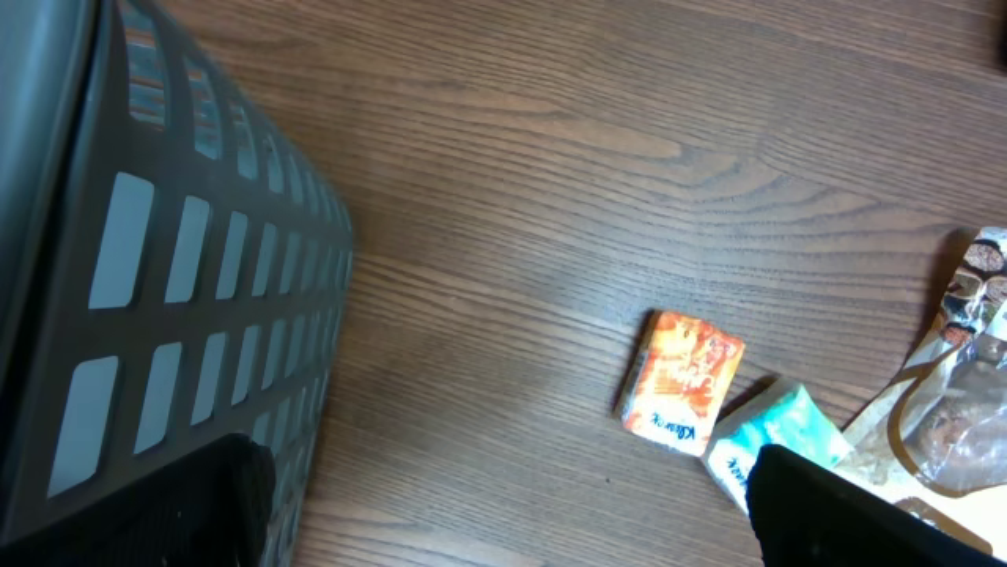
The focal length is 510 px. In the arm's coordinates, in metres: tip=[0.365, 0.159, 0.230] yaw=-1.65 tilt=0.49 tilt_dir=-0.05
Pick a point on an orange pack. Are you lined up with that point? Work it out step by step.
Orange pack: pixel (680, 377)
Going straight down, the gripper lands at: (511, 348)
Gap right in the picture ≈ 0.101 m
Gap up in the picture ≈ -0.014 m
Picture right, in the arm's axes = (cos(yaw), sin(yaw)) = (cos(-1.65), sin(-1.65)) = (-0.079, -0.997)
Picture up, in the arm's axes = (-sin(yaw), cos(yaw)) = (0.997, -0.079)
Move = gap right × picture right + gap up × picture up = 0.101 × (-0.079, -0.997) + (-0.014) × (0.997, -0.079) = (-0.022, -0.100) m
Goal = tip + move = (0.365, 0.159) + (-0.022, -0.100) = (0.343, 0.059) m
Length of the move = √((-0.022)² + (-0.100)²) = 0.102 m
Lined up (within 0.02 m)? 0.102 ≥ 0.02, so no
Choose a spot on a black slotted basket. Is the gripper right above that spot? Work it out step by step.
Black slotted basket: pixel (177, 292)
Going straight down, the gripper lands at: (511, 348)
Gap right in the picture ≈ -0.079 m
Gap up in the picture ≈ 0.032 m
Picture right, in the arm's axes = (cos(yaw), sin(yaw)) = (cos(-1.65), sin(-1.65)) = (-0.079, -0.997)
Picture up, in the arm's axes = (-sin(yaw), cos(yaw)) = (0.997, -0.079)
Move = gap right × picture right + gap up × picture up = -0.079 × (-0.079, -0.997) + 0.032 × (0.997, -0.079) = (0.038, 0.076) m
Goal = tip + move = (0.365, 0.159) + (0.038, 0.076) = (0.403, 0.235) m
Length of the move = √(0.038² + 0.076²) = 0.085 m
Lined up (within 0.02 m)? 0.085 ≥ 0.02, so no
